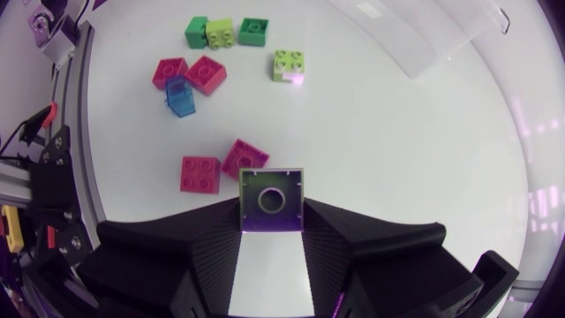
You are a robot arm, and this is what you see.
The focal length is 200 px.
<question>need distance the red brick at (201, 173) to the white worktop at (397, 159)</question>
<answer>Approximately 20.2 cm</answer>
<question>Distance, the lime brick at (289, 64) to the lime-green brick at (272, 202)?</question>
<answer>Approximately 15.1 cm</answer>
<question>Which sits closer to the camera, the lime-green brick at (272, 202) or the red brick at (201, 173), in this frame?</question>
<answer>The lime-green brick</answer>
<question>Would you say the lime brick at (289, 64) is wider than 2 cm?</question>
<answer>Yes</answer>
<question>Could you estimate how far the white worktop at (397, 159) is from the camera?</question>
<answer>Approximately 19.4 cm</answer>
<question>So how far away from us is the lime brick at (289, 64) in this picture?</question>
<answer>Approximately 19.3 cm</answer>
